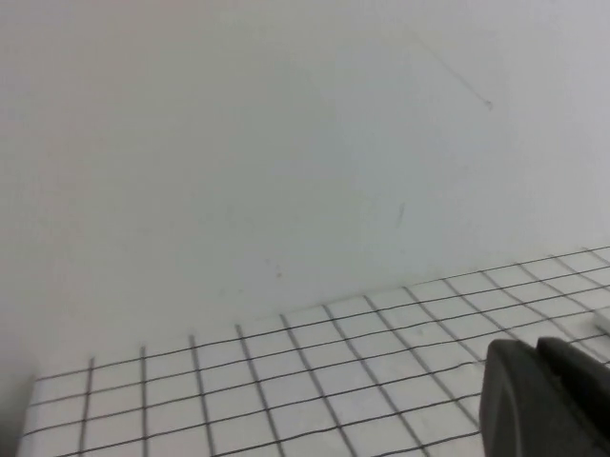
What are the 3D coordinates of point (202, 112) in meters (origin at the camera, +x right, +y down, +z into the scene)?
(-0.092, -0.115, 0.536)

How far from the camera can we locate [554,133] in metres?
0.66

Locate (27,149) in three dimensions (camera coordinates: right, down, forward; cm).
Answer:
(-23.8, -7.6, 50.4)

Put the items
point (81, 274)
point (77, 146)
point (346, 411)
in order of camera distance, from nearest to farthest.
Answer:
point (346, 411) → point (77, 146) → point (81, 274)

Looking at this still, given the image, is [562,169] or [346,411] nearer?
[346,411]

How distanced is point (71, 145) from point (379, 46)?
0.994 ft

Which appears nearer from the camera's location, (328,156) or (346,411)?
(346,411)

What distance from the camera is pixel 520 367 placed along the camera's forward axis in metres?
0.10

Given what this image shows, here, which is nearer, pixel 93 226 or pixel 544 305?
pixel 93 226

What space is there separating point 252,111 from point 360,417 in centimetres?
29.4

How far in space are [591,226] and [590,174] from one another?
0.225 ft

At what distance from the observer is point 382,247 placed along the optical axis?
2.121ft

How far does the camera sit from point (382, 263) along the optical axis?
65.4cm

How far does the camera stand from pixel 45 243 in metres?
0.54

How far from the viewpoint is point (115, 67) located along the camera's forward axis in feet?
1.64

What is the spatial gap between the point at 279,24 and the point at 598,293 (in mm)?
428

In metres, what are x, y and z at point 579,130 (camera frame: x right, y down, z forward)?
(0.319, -0.121, 0.666)

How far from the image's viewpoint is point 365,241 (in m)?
0.64

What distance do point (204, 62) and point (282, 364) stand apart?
289 mm

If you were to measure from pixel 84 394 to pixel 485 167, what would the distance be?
0.48m

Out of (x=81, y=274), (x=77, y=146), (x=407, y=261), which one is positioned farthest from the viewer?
(x=407, y=261)

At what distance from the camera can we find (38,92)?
1.611 ft

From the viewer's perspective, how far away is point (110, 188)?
537mm
